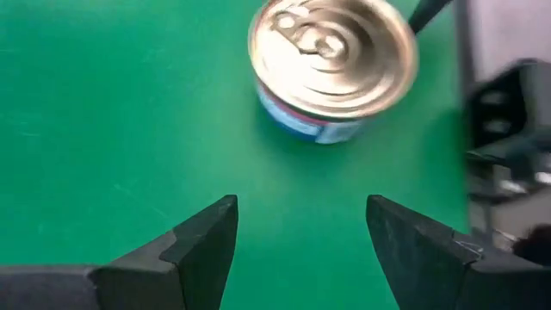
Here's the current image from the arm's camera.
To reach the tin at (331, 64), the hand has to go right.
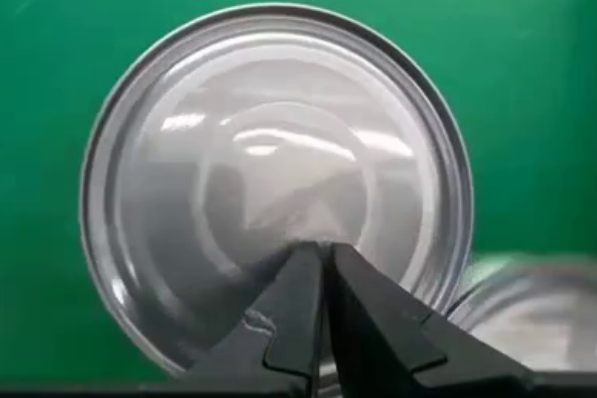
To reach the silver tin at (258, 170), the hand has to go left.
